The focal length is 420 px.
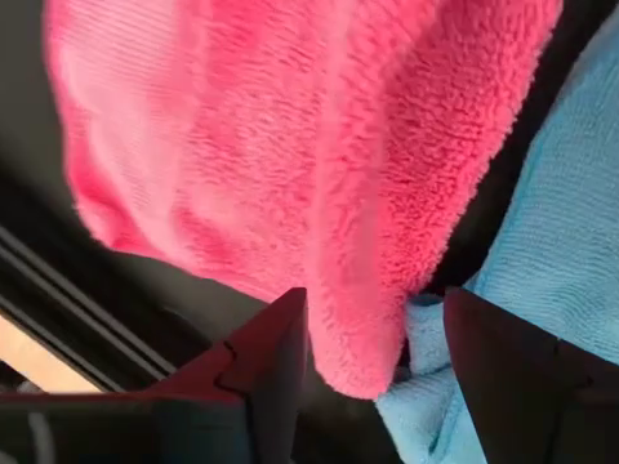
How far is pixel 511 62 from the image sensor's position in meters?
0.089

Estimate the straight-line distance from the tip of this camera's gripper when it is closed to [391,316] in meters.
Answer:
0.024

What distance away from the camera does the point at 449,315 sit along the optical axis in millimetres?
99

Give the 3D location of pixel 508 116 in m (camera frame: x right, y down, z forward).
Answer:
(0.048, -0.028, 0.096)

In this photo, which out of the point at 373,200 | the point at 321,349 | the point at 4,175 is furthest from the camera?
the point at 4,175

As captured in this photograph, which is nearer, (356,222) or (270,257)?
(356,222)

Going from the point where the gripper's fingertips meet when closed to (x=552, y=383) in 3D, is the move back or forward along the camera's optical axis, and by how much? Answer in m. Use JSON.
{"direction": "back", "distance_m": 0.050}

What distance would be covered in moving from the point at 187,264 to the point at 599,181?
136 millimetres

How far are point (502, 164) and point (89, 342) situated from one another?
22.4 cm

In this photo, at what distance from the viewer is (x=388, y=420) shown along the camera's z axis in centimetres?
15.9

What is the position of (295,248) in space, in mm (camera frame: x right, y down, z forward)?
(-4, 5, 137)

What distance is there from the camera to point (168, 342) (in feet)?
0.690

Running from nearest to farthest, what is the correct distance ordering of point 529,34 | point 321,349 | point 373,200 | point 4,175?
point 529,34, point 373,200, point 321,349, point 4,175

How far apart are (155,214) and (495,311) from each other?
0.394ft

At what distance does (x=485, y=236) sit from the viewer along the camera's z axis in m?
0.123

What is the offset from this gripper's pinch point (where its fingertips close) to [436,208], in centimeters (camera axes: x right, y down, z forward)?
(1.6, -2.6, 0.2)

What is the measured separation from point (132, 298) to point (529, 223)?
0.587 ft

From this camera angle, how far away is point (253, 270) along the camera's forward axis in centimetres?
15.2

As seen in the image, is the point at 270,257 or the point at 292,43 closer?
the point at 292,43

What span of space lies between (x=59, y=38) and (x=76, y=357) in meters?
0.170

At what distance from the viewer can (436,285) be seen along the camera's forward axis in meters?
0.139

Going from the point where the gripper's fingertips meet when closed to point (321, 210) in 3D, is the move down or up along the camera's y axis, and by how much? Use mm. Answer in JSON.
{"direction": "up", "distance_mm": 26}

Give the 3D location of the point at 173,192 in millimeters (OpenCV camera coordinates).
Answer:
(-46, -13, 145)

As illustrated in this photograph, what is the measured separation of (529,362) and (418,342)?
72 millimetres

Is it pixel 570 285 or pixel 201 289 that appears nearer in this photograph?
pixel 570 285

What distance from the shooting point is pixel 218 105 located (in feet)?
0.402

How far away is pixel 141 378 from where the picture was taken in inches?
9.36
